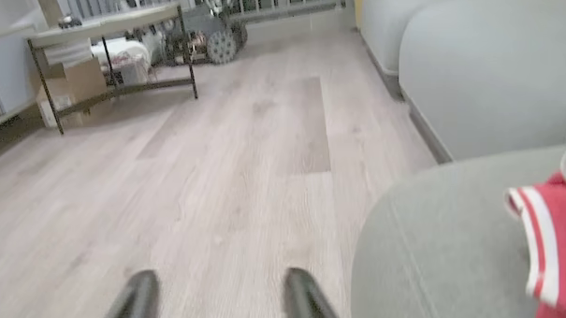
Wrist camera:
In this image, the depth of pixel (x=143, y=246) is roughly 117 centimetres.
Checking pixel (x=268, y=17) against pixel (x=286, y=191), the one with less depth is pixel (x=286, y=191).
Relative to the camera, pixel (x=229, y=174) sits at a depth of 153 centimetres.
